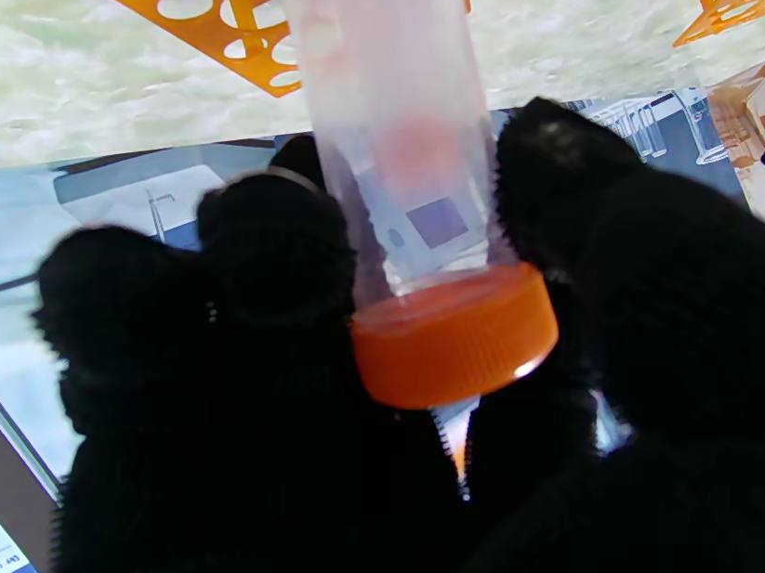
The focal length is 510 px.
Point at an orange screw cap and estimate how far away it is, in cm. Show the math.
Location: (454, 347)
Opposite edges: (357, 365), (552, 306)
Size in pixels = √((552 − 357)² + (365 − 306)²) = 204 px
True size ≈ 3.6 cm
Depth = focal length × true size ÷ size in pixels = 510 × 3.6 ÷ 204 = 9.0 cm
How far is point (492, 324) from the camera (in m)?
0.085
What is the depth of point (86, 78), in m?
0.276
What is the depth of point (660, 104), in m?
1.141
